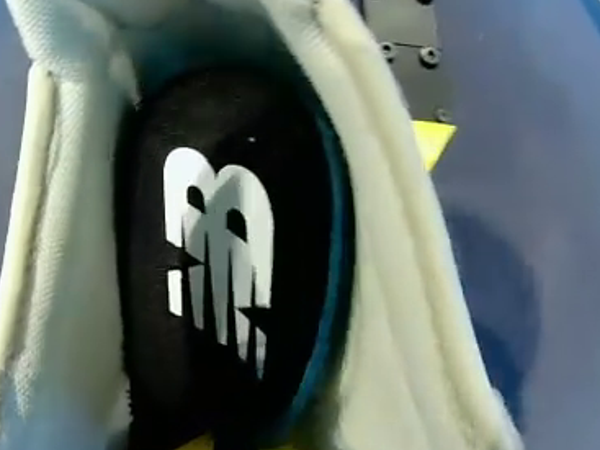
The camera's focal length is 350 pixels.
<question>In the actual world, pixel x=463, y=59 is how far from pixel x=20, y=54 in cm? Answer in a sentence.</question>
<answer>That's roughly 27.1 cm.</answer>
<question>need distance pixel x=458, y=121 to pixel x=468, y=92
Measure in cm. Answer in a sentence.</question>
<answer>The distance is about 2.1 cm.</answer>
<question>the depth at pixel x=448, y=48 in cm? Tell me briefly.</question>
<answer>15.5 cm from the camera.</answer>
